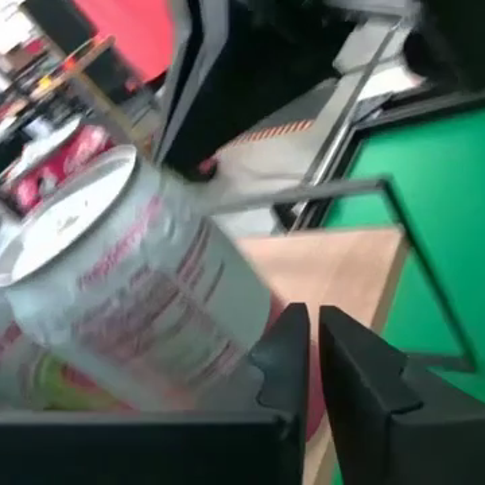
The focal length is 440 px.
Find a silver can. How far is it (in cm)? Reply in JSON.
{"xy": [139, 295], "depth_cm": 10.7}
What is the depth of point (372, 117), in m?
0.612
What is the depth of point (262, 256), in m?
0.281
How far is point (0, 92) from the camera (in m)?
2.864
